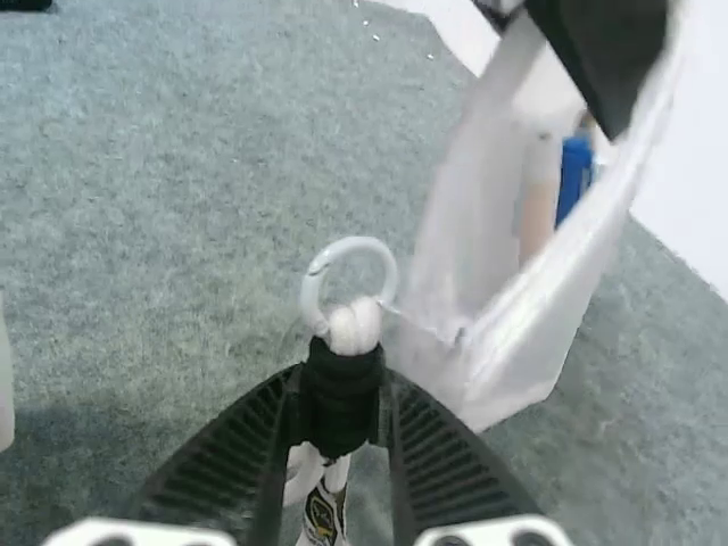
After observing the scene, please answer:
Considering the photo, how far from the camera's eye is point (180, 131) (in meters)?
0.33

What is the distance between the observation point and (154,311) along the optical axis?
0.24 metres

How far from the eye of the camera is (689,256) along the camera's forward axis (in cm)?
42.0

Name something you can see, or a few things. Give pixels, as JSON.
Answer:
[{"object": "pouch", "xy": [501, 308]}]

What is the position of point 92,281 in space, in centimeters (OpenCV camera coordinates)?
(-13.0, 0.4, 23.8)

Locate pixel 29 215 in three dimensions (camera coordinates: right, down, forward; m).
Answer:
(-0.168, -0.028, 0.251)

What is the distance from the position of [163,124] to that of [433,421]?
0.961 feet

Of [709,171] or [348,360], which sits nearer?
[348,360]

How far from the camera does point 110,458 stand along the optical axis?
19.3 cm

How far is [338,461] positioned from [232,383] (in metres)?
0.11

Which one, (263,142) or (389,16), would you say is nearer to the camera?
(263,142)

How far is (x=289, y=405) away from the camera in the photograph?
0.384 ft

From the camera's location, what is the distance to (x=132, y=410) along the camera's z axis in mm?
206

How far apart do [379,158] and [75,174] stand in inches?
7.61

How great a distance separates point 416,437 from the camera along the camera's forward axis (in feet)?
0.33

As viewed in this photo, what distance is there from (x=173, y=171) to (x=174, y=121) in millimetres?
50

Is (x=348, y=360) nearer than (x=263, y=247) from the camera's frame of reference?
Yes

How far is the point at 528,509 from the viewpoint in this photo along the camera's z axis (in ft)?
0.27
